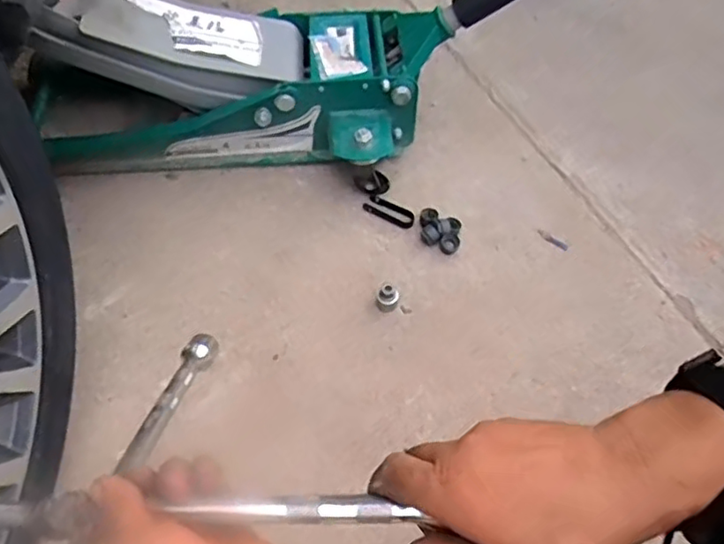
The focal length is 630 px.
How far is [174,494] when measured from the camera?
1.139 ft

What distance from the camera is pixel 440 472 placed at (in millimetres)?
321

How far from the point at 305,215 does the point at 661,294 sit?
1.655 feet

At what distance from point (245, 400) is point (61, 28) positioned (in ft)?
1.68

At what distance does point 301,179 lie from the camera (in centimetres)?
94.8

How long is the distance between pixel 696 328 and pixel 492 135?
42.1 cm

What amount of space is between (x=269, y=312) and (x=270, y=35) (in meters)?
0.40

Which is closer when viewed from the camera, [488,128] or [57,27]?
[57,27]

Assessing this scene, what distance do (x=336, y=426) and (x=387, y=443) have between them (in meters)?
0.06

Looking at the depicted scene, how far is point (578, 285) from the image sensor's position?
33.92 inches

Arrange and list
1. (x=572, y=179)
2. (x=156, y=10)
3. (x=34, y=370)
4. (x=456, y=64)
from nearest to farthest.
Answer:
(x=34, y=370)
(x=156, y=10)
(x=572, y=179)
(x=456, y=64)

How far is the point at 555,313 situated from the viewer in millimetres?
838

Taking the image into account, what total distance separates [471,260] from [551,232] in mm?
133

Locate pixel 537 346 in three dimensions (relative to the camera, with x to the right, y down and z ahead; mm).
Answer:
(222, 95, 802)

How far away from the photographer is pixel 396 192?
92.6 cm

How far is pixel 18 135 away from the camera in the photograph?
20.86 inches

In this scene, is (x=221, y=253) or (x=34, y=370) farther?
(x=221, y=253)

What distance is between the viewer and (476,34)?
111.4 centimetres

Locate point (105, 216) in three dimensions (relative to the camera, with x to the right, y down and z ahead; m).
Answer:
(-0.368, -0.079, 0.908)

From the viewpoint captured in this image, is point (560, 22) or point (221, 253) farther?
point (560, 22)

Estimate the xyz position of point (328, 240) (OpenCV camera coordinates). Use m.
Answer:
(-0.046, -0.044, 0.881)

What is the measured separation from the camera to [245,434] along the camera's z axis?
2.392ft

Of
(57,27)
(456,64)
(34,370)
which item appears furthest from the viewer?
(456,64)
